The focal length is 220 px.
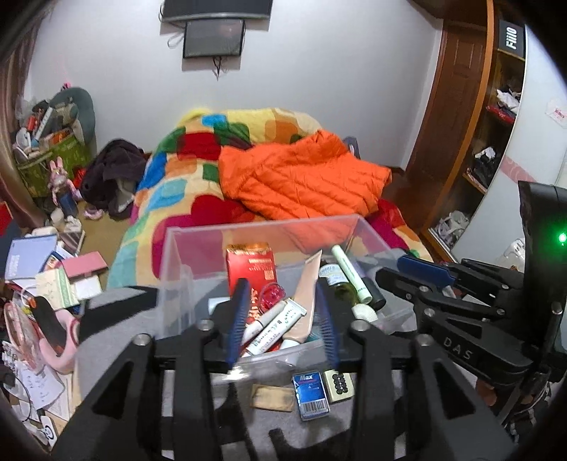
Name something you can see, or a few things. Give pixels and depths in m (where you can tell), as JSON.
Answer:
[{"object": "white tube", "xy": [274, 329], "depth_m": 0.198}, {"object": "pale green stick", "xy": [348, 273]}, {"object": "tan packet", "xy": [271, 397], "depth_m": 0.154}, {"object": "blue box", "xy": [310, 395], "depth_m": 0.160}, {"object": "clear plastic bin", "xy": [170, 269]}, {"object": "red box", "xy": [252, 269], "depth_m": 0.241}]

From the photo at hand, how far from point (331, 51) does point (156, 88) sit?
52.98 inches

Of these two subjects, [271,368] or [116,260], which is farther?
[116,260]

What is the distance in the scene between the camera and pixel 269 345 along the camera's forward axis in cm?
18.8

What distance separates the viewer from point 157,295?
0.23m

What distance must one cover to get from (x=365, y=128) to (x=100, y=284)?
7.281 feet

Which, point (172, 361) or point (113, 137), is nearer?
point (172, 361)

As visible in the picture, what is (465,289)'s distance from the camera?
0.442 ft

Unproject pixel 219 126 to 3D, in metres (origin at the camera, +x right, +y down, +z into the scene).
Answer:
(-0.241, -0.387, 0.735)

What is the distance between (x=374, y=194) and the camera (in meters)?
0.55

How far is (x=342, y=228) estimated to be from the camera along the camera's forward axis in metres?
0.30

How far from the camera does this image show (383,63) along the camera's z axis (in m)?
1.37

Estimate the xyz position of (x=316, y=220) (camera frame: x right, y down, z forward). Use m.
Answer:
(0.043, -0.011, 0.280)

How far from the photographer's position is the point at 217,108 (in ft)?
4.56

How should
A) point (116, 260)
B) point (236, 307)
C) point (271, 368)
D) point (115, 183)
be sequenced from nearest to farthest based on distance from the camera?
point (236, 307) → point (271, 368) → point (116, 260) → point (115, 183)

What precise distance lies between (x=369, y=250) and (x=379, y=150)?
7.115 feet

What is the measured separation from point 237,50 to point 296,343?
1.61 meters

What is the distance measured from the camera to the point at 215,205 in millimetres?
508
